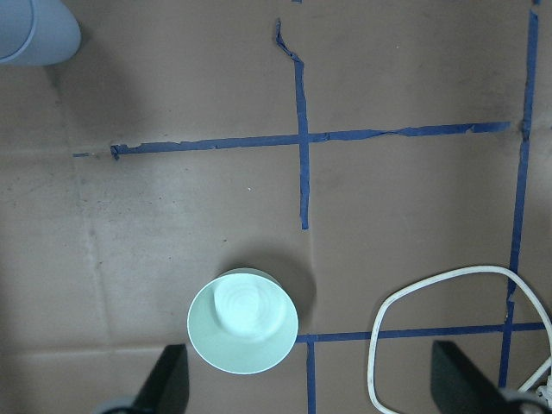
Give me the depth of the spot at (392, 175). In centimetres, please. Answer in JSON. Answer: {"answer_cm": 43.5}
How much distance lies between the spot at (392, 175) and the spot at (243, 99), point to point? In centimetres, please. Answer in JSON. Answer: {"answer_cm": 17.9}
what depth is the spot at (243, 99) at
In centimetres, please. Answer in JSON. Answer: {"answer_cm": 41.6}
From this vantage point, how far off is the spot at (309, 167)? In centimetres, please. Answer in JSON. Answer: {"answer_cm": 43.3}
